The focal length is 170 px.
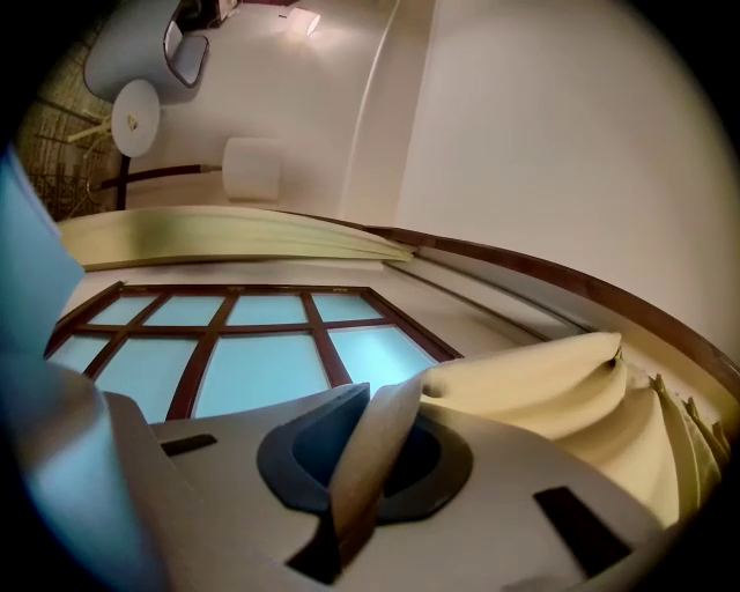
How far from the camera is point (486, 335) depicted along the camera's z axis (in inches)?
20.86

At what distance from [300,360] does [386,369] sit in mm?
175

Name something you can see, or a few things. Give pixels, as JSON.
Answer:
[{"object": "window", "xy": [267, 359]}, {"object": "curtain", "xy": [542, 383]}]

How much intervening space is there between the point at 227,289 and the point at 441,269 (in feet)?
3.207

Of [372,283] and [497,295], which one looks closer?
[497,295]

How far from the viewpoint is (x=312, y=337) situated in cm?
39.8

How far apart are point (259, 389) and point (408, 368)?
0.285m

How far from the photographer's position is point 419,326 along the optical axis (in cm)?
52.3

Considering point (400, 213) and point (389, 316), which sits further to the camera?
point (400, 213)

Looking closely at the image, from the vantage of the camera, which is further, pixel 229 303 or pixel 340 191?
pixel 340 191

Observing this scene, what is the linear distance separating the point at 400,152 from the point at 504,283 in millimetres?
1618

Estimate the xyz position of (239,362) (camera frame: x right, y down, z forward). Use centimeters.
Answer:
(-24.7, 12.6, 27.0)

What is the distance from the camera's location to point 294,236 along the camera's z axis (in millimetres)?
704

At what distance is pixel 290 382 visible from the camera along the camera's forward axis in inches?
10.40

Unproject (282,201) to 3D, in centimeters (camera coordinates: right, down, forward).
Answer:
(-71.4, -75.4, 121.3)

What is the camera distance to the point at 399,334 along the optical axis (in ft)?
1.569

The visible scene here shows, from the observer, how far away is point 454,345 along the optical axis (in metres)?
0.449

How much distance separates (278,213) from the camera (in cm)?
63.6
